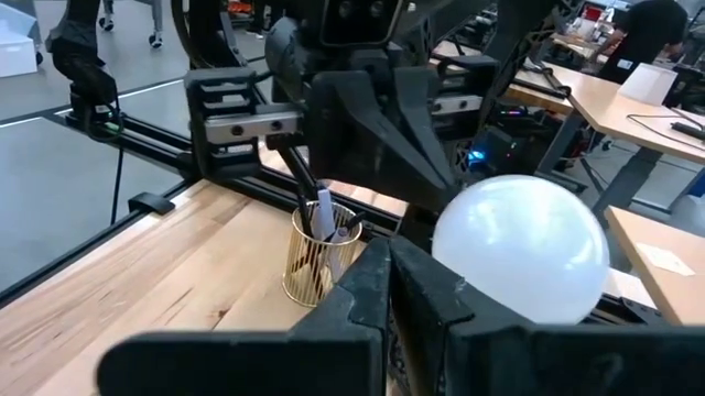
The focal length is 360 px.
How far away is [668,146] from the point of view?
1429mm

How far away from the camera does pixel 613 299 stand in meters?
0.53

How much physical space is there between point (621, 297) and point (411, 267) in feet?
2.01

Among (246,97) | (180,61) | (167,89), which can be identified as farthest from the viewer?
(180,61)

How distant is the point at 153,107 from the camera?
7.763 ft

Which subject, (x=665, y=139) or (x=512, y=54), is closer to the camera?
(x=512, y=54)

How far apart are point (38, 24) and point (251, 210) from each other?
2861mm

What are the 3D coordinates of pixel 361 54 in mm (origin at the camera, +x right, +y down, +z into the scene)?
(6, -73, 186)

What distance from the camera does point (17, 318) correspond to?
0.33 m

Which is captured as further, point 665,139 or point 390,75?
point 665,139

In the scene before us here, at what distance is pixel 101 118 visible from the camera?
0.63 m

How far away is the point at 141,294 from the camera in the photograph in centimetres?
37.9

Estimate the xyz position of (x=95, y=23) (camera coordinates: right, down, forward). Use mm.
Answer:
(-407, -272, 563)

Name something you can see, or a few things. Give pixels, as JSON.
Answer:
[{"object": "gold wire-mesh holder", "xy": [320, 262]}]

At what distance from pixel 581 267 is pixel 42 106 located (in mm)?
2748

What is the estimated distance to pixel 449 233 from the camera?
11.7cm

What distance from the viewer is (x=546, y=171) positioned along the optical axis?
2.73 meters

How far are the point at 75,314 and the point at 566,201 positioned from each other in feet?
1.39
